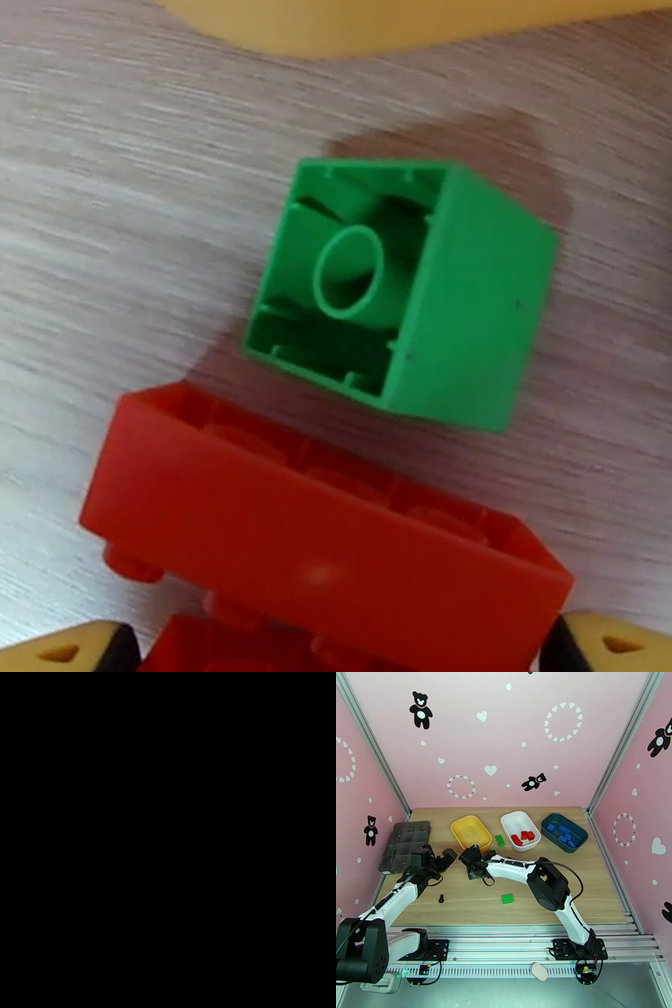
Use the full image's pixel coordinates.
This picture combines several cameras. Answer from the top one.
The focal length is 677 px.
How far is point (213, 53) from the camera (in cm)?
11.2
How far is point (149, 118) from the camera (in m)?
0.112
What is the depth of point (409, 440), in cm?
11.0
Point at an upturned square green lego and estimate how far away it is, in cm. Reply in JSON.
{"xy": [397, 294], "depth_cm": 8.7}
